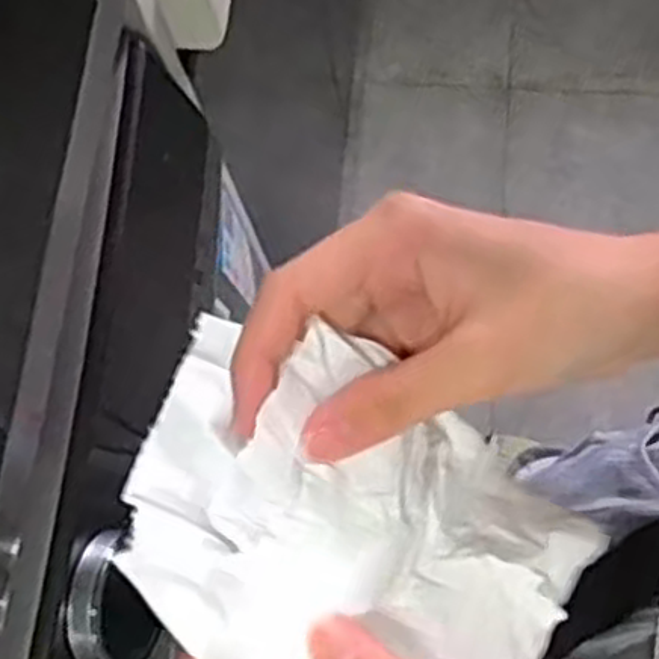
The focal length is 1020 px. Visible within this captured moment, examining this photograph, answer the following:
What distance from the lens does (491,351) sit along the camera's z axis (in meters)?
0.260

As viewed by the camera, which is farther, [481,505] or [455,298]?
[481,505]

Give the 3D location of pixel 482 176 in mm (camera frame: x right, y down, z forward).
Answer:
(213, -212, 1413)

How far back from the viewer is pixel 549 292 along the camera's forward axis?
10.29 inches

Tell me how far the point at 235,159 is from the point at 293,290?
3.808ft

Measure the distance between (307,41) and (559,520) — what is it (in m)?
1.222

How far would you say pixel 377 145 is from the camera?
1.429 metres

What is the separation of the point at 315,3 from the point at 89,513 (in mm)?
933

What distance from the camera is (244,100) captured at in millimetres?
1402

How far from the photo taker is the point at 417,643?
0.269 metres

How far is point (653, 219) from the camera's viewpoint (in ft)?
4.375

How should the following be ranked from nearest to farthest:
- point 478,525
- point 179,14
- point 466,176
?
point 478,525 < point 179,14 < point 466,176

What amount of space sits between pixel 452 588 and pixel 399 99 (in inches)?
49.45

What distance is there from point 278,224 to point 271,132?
0.416 ft

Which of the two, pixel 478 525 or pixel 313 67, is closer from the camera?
pixel 478 525

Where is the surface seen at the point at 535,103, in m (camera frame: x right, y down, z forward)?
(0.295, -0.323, 1.457)

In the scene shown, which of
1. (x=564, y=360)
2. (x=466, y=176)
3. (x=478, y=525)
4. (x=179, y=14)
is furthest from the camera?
(x=466, y=176)

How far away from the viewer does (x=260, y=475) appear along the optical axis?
0.851ft

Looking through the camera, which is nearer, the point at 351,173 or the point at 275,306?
the point at 275,306

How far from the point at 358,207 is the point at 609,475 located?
0.884 metres

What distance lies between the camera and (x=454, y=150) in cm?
143.2

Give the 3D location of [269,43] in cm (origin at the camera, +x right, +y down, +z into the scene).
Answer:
(-8.1, -39.1, 141.6)

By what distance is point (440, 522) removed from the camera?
11.19 inches
